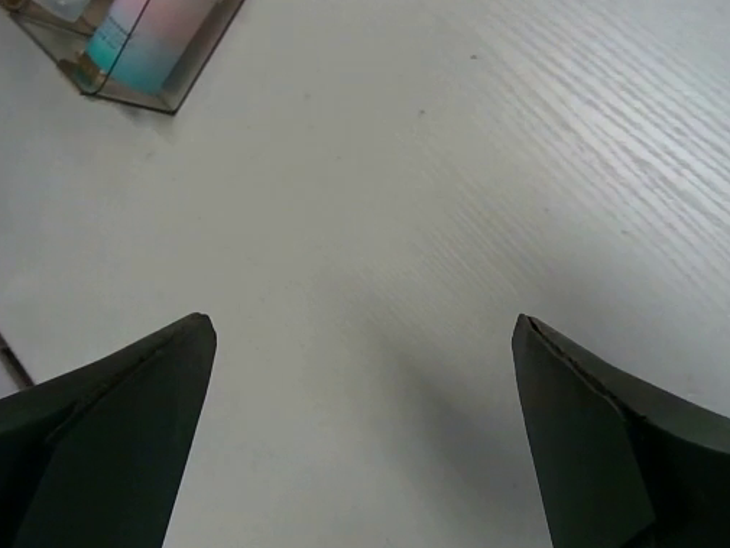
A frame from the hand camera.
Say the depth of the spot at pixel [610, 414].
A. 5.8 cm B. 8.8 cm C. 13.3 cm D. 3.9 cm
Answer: B.
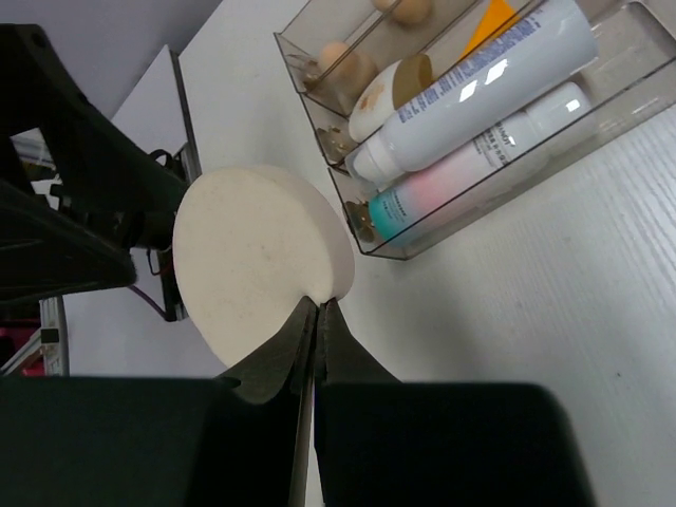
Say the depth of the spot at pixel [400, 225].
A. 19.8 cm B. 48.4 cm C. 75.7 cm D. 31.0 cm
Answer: D.
